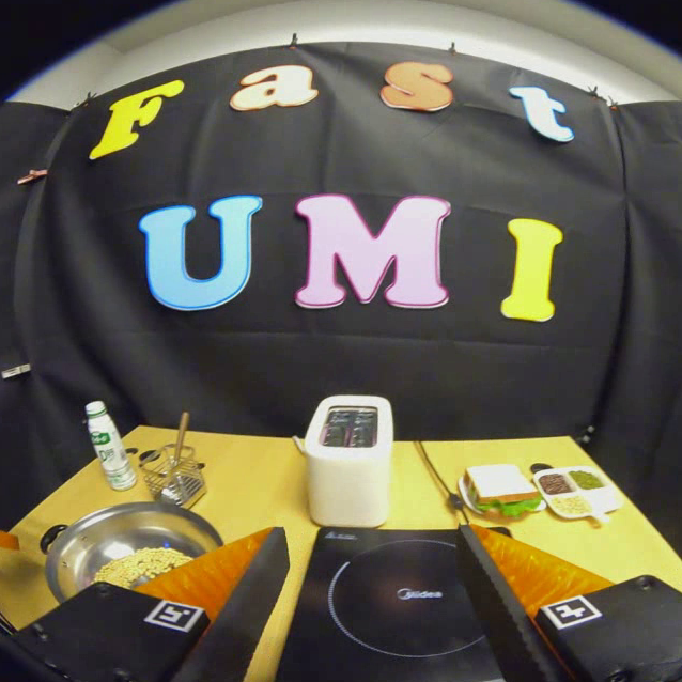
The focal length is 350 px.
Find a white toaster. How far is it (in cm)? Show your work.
Pixel: (349, 458)
Edge pixels: (307, 461), (391, 461)
Size in pixels = 391 - 307 = 84 px
Real size ~ 11.6 cm
Depth = focal length * real size / size in pixels = 350 * 11.6 / 84 = 48.3 cm
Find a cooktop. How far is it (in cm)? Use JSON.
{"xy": [390, 618], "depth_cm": 28.6}
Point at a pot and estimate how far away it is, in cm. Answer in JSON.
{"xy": [112, 527], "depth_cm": 36.5}
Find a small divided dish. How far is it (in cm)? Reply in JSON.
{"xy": [575, 491], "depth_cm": 51.9}
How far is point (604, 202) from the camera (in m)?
0.76
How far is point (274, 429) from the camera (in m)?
0.91
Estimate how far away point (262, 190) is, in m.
0.72
